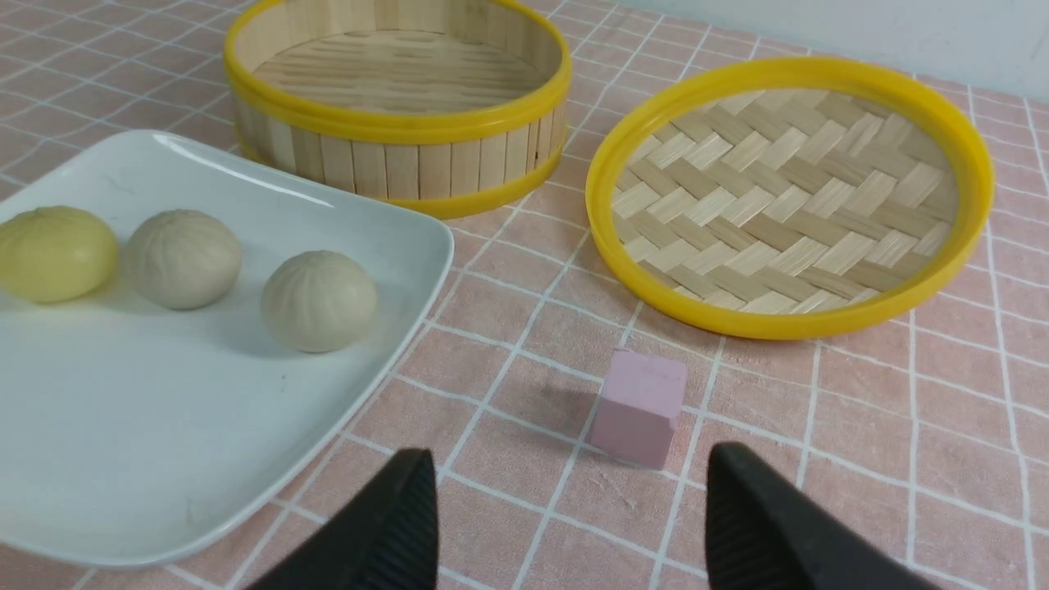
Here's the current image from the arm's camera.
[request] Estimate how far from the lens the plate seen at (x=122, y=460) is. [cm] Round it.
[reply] 31 cm
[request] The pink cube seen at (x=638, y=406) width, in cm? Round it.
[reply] 3 cm
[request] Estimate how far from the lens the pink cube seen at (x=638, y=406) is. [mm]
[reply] 311 mm
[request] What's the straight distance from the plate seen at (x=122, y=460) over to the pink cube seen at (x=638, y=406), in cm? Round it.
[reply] 21 cm
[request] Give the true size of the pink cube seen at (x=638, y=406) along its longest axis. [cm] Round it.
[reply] 5 cm
